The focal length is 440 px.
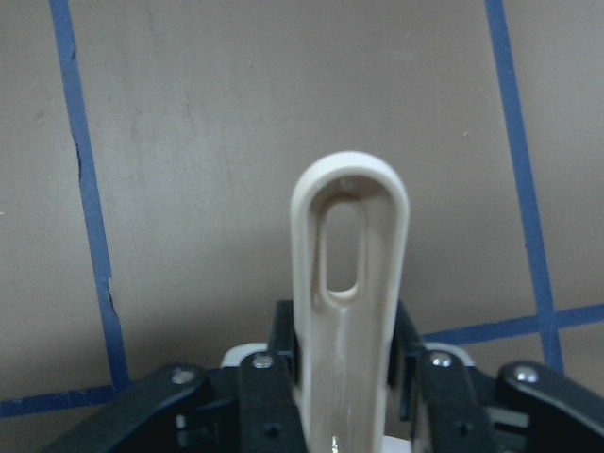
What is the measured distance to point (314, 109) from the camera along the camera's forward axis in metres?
0.252

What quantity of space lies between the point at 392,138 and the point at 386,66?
0.042m

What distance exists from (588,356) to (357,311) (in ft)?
0.596

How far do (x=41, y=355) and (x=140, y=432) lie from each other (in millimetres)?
198

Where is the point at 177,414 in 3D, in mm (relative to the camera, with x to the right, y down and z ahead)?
(-29, 42, 97)

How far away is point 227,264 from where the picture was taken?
247mm

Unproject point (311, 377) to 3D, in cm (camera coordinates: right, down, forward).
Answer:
(0.2, 5.6, 16.1)

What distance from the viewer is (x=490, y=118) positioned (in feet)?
0.822

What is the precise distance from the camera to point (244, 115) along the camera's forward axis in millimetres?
253

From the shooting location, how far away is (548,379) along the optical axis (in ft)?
0.338

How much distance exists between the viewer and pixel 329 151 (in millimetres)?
250

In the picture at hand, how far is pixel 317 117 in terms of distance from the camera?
25.1 centimetres

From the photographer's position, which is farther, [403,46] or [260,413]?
[403,46]

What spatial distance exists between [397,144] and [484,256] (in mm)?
80

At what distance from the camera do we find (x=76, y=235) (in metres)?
0.251

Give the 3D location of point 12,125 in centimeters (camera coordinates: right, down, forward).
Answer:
(-17.4, -6.0, 25.7)

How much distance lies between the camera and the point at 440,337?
24.6 centimetres

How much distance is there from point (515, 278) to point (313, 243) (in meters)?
0.162

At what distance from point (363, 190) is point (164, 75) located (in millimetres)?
176

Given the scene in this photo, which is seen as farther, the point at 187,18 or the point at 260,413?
the point at 187,18
